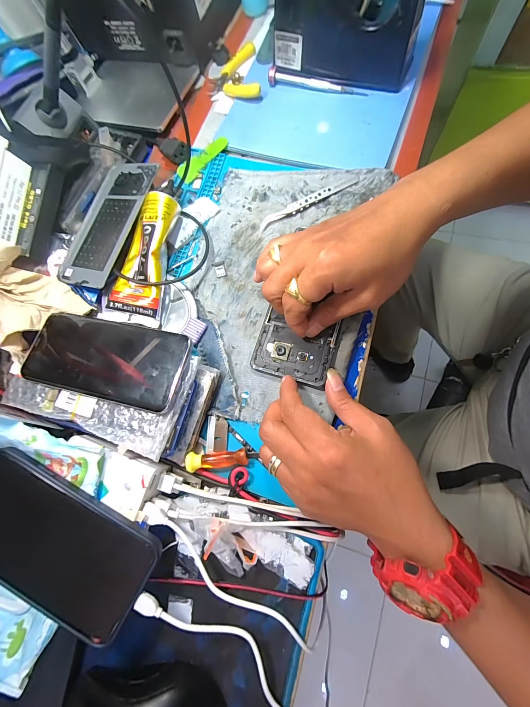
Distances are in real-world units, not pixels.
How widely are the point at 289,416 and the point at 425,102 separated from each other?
42.0cm

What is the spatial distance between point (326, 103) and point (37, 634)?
0.587 metres

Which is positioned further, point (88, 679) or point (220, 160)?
point (220, 160)

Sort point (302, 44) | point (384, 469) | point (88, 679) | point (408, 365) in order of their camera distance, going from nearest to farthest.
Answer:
1. point (384, 469)
2. point (88, 679)
3. point (302, 44)
4. point (408, 365)

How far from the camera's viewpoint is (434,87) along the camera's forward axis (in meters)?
0.354

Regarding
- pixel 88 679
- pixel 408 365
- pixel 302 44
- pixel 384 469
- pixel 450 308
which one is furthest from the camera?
pixel 408 365

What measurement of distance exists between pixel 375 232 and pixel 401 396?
0.947m

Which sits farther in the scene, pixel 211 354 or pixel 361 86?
pixel 361 86

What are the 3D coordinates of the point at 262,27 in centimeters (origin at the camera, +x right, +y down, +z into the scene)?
(-0.4, -46.2, 40.8)

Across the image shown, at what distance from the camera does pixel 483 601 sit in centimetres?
19.6

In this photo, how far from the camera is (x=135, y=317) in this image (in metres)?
0.293

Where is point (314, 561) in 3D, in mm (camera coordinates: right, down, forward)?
(42, 174, 241)

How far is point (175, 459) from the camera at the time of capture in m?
0.259

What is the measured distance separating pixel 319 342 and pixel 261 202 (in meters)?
0.181

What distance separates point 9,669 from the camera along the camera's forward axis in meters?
0.212

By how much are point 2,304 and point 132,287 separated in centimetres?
12.2

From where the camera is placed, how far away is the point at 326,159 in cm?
32.4

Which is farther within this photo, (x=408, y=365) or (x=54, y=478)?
(x=408, y=365)

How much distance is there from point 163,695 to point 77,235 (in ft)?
1.418

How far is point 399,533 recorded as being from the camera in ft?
0.666

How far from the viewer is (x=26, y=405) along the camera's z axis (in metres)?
0.270

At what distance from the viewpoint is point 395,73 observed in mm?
335

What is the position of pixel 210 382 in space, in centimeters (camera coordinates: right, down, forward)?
(-5.1, 2.8, 27.2)
